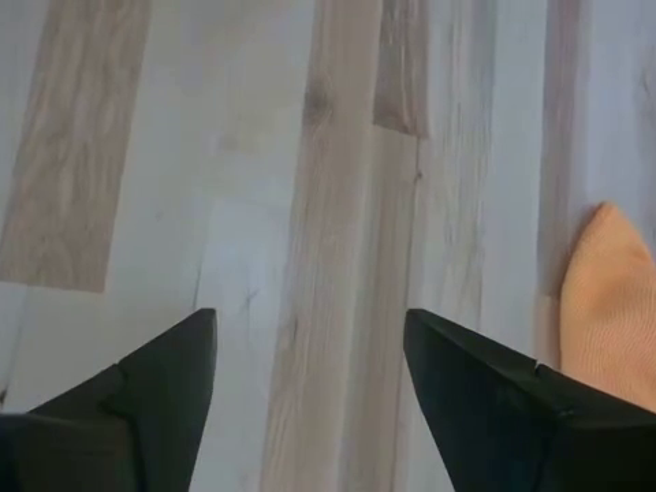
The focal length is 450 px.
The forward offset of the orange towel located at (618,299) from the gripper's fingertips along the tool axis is 152 millimetres.
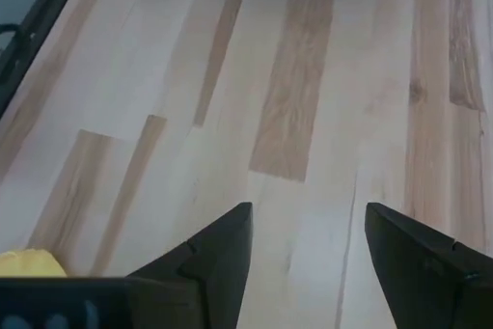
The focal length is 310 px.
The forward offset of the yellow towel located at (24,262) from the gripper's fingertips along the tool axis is 64 millimetres.
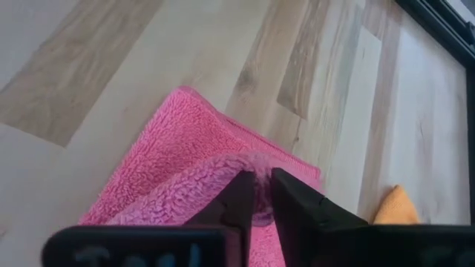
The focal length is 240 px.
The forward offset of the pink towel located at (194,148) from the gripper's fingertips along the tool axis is 67 millimetres.
